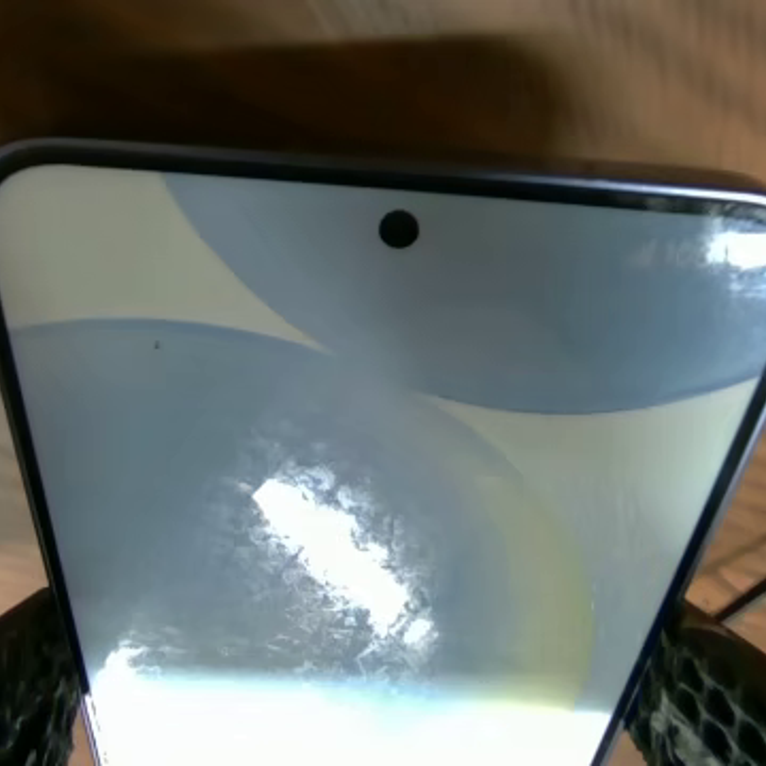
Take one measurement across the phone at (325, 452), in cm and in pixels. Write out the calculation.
True size: about 7.4 cm
Edge pixels: (18, 452), (747, 452)
Apparent size = 747 - 18 = 729 px
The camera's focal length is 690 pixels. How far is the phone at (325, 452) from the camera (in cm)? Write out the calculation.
Distance = focal length * true size / apparent size = 690 * 7.4 / 729 = 7.0 cm
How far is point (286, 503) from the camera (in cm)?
7.3
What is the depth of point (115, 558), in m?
0.077
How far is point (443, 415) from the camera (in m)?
0.067
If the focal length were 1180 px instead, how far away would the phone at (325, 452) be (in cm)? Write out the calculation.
Distance = focal length * true size / apparent size = 1180 * 7.4 / 729 = 12.0 cm
